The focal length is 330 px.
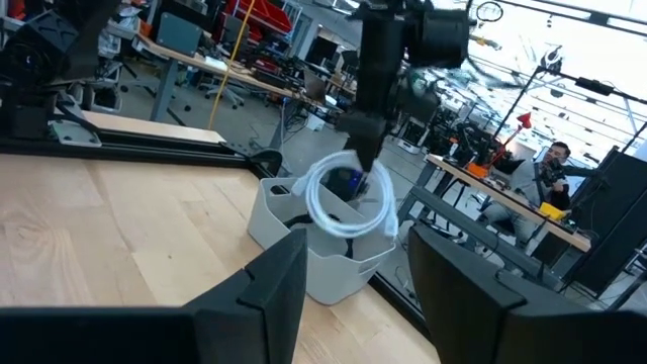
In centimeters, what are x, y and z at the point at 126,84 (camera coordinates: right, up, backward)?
(-191.0, 93.9, -310.6)

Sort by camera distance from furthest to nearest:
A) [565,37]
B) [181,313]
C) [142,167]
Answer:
[565,37], [142,167], [181,313]

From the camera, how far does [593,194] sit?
103.42 inches

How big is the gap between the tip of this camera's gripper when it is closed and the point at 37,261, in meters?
0.342

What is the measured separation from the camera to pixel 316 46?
4.446 m

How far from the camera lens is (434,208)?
9.141ft

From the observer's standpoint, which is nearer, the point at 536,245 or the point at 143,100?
the point at 536,245

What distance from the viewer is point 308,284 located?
43.1 cm

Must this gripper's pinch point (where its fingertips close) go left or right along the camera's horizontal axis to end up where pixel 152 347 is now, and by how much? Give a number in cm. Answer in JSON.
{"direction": "left", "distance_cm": 3.0}

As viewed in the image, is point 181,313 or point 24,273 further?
point 24,273

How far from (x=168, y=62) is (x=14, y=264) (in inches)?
89.74

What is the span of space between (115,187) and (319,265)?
0.300 m

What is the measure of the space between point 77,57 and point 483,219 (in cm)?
307.2

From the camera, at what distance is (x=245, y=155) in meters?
0.708

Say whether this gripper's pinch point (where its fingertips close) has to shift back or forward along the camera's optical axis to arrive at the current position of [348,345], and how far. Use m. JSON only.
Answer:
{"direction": "forward", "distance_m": 0.273}

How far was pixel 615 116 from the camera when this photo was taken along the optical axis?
3.162 meters

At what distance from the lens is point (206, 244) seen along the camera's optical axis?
0.430 meters

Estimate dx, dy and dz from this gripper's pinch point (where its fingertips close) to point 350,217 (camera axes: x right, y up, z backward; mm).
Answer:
(29, -39, -431)

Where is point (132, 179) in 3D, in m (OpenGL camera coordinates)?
(-0.287, 0.005, -0.482)

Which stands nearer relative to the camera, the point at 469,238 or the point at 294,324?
the point at 294,324

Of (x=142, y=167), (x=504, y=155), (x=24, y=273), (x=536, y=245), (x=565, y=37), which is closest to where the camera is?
(x=24, y=273)

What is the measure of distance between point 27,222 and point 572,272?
112.06 inches

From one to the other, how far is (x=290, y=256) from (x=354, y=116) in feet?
1.136

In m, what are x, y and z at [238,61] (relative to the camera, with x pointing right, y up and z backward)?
(-0.726, 0.998, -2.681)

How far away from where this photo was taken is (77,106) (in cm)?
53.7

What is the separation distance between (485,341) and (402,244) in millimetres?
2999

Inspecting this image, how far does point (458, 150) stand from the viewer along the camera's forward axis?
3017 mm
